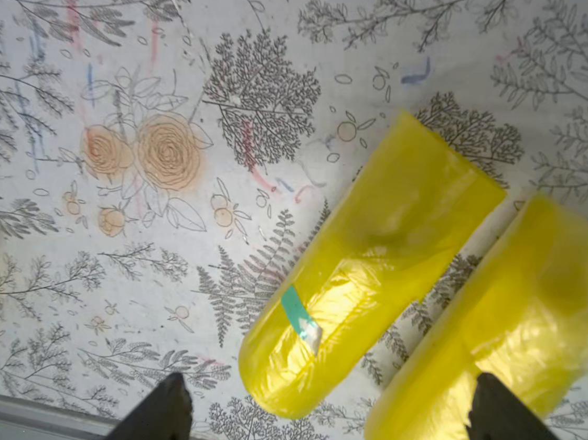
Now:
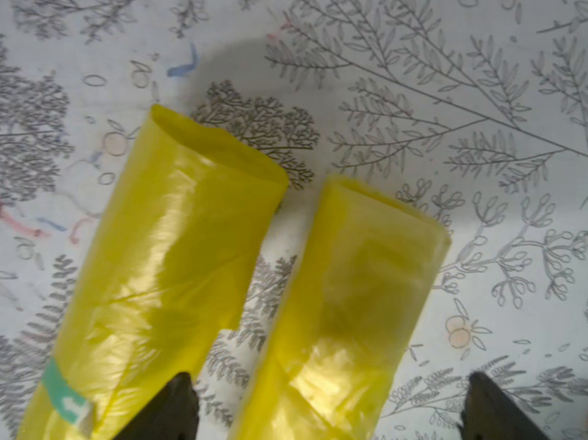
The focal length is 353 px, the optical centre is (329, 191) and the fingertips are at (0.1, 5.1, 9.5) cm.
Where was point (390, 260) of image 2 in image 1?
out of view
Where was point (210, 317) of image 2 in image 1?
[415, 289]
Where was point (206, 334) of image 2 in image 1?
[404, 302]
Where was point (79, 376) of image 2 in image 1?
[315, 306]
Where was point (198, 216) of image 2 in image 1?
[435, 207]
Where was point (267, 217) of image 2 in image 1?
[481, 219]
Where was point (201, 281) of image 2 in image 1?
[425, 259]
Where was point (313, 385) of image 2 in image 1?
[499, 371]
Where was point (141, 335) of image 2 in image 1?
[371, 288]
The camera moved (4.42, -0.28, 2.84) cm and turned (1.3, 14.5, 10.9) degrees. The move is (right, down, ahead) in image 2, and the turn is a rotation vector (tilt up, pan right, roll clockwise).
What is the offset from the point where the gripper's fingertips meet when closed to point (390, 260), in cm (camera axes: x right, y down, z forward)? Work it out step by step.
Same point in image 1: out of view, so can't triangulate
Depth by eye ≈ 10.6 cm
Right of the camera = (x - centre x) × depth / focal length = (390 - 329) × 10.6 / 353 = 1.8 cm
Down from the camera = (y - centre y) × depth / focal length = (260 - 191) × 10.6 / 353 = 2.1 cm
Offset = (right, down, depth) - fingertips = (1.8, 2.1, 10.6) - (0.1, 5.1, 9.5) = (1.7, -3.0, 1.1) cm
Would the fingertips close on that exact spot? no
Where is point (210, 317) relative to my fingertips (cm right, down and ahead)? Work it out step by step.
Same point in image 1: (415, 289)
Lens distortion: small
With the camera's turn undone = (415, 289) rotated by (-1.3, -14.5, -10.9) degrees = (342, 285)
Shift in x = 342 - 210 = 132 px
Pixels from centre = 342 - 329 = 13 px
Depth = (focal length × move right - pixels from centre × move ahead) / shift = (353 × 4.42 - 13 × 2.84) / 132 = (1560.26 - 36.92) / 132 = 1523.34 / 132 = 11.5 cm
Right of the camera ≈ -3.9 cm
Down from the camera ≈ 3.8 cm
Offset = (right, down, depth) - fingertips = (-3.9, 3.8, 11.5) - (0.1, 5.1, 9.5) = (-4.0, -1.3, 2.0) cm
Would the fingertips close on that exact spot? no
